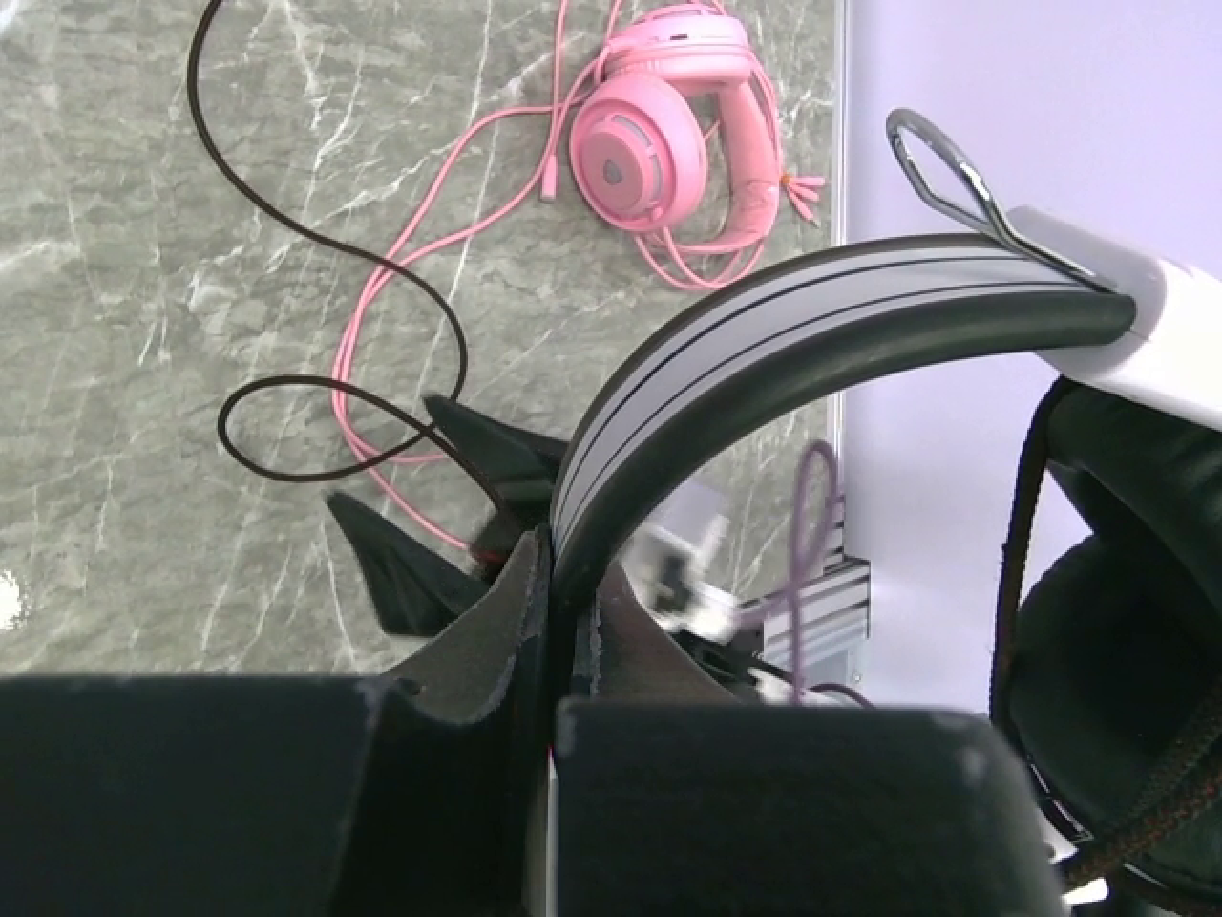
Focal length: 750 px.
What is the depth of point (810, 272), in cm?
10.9
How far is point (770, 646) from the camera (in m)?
0.772
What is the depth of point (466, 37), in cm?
49.7
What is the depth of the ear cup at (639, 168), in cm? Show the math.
Physical size ≈ 10.2 cm
Edge pixels: (624, 75), (650, 230)
Size in pixels = sqrt((650 - 624)^2 + (230 - 75)^2) = 157 px
Depth = focal length * physical size / size in pixels = 750 * 10.2 / 157 = 48.7 cm
